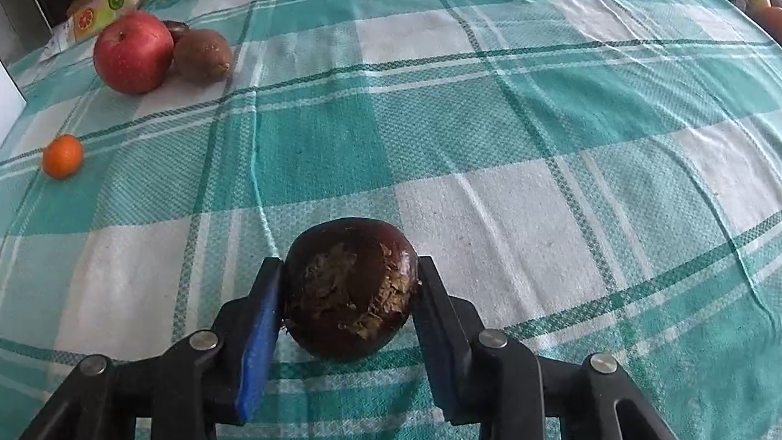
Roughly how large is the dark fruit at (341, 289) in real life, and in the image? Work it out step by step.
Real size ≈ 3.7 cm
Edges: (282, 288), (416, 291)
Size in pixels = √((416 − 282)² + (291 − 288)²) = 134 px
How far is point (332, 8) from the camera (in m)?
0.32
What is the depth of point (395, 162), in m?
0.18
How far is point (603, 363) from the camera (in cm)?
6.0
